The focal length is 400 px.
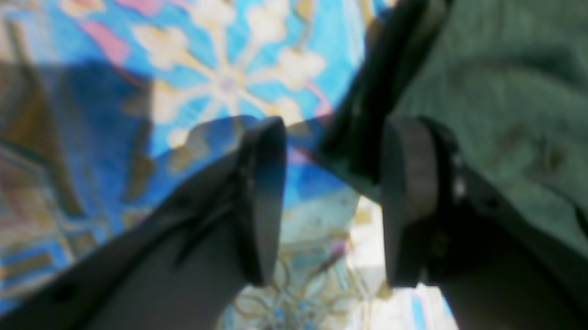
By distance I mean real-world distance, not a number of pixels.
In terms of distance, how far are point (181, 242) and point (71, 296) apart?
0.020 metres

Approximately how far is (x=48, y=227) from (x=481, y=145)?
0.142 meters

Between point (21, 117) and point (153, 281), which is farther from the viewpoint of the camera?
point (21, 117)

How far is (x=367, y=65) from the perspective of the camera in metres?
0.137

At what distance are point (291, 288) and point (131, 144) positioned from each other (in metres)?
0.072

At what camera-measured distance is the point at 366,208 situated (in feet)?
0.476

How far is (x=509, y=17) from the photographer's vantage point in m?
0.135

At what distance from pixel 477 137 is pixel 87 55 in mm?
127

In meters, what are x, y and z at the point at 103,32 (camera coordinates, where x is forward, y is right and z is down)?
(0.124, -0.054, -0.038)

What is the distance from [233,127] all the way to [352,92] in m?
0.042

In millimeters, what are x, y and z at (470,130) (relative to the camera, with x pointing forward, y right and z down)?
(135, 63, -12)

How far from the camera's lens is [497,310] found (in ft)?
0.234

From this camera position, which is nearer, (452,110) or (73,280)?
(73,280)

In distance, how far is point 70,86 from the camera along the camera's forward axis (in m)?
0.125

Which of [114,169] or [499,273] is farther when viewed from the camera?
[114,169]

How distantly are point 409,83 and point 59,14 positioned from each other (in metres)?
0.108

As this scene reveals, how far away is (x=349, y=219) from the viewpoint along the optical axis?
0.145 m

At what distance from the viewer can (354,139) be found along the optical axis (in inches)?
5.50

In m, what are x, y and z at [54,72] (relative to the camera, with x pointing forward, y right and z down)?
(0.124, -0.067, -0.026)

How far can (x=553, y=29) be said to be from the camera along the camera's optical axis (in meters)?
0.143

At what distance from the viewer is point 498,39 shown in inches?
5.22
